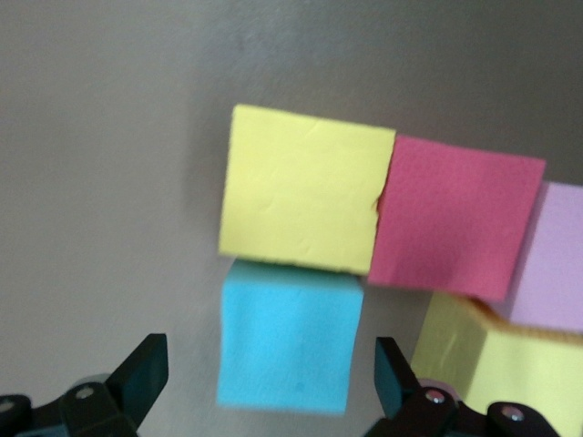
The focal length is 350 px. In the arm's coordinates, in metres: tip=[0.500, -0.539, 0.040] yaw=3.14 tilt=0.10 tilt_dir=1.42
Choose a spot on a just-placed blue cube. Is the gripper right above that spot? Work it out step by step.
Just-placed blue cube: at (287, 341)
Where the gripper would land: (272, 355)
Offset right in the picture ~ 0.008 m
Offset up in the picture ~ 0.015 m
Picture right, in the arm's axes = (cos(yaw), sin(yaw)) = (cos(3.14), sin(3.14)) = (-1.000, 0.002)
Picture up, in the arm's axes = (-sin(yaw), cos(yaw)) = (-0.002, -1.000)
Move = offset right * picture right + offset up * picture up = 0.008 * (-1.000, 0.002) + 0.015 * (-0.002, -1.000) = (-0.008, -0.015) m
Goal = tip + move = (0.500, -0.539) + (-0.008, -0.015) = (0.492, -0.554) m
Length of the move = sqrt((-0.008)**2 + (-0.015)**2) = 0.017 m
Lined up (within 0.02 m)? 0.017 < 0.02, so yes
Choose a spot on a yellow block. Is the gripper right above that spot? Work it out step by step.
Yellow block: at (501, 373)
Where the gripper would land: (272, 355)
Offset right in the picture ~ 0.102 m
Offset up in the picture ~ -0.006 m
Picture right, in the arm's axes = (cos(yaw), sin(yaw)) = (cos(3.14), sin(3.14)) = (-1.000, 0.002)
Picture up, in the arm's axes = (-sin(yaw), cos(yaw)) = (-0.002, -1.000)
Move = offset right * picture right + offset up * picture up = 0.102 * (-1.000, 0.002) + (-0.006) * (-0.002, -1.000) = (-0.102, 0.006) m
Goal = tip + move = (0.500, -0.539) + (-0.102, 0.006) = (0.398, -0.533) m
Length of the move = sqrt((-0.102)**2 + 0.006**2) = 0.102 m
Lined up (within 0.02 m)? 0.102 >= 0.02, so no
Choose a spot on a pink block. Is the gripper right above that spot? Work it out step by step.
Pink block: at (458, 217)
Where the gripper would land: (272, 355)
Offset right in the picture ~ 0.077 m
Offset up in the picture ~ 0.066 m
Picture right, in the arm's axes = (cos(yaw), sin(yaw)) = (cos(3.14), sin(3.14)) = (-1.000, 0.002)
Picture up, in the arm's axes = (-sin(yaw), cos(yaw)) = (-0.002, -1.000)
Move = offset right * picture right + offset up * picture up = 0.077 * (-1.000, 0.002) + 0.066 * (-0.002, -1.000) = (-0.077, -0.066) m
Goal = tip + move = (0.500, -0.539) + (-0.077, -0.066) = (0.423, -0.605) m
Length of the move = sqrt((-0.077)**2 + (-0.066)**2) = 0.101 m
Lined up (within 0.02 m)? 0.101 >= 0.02, so no
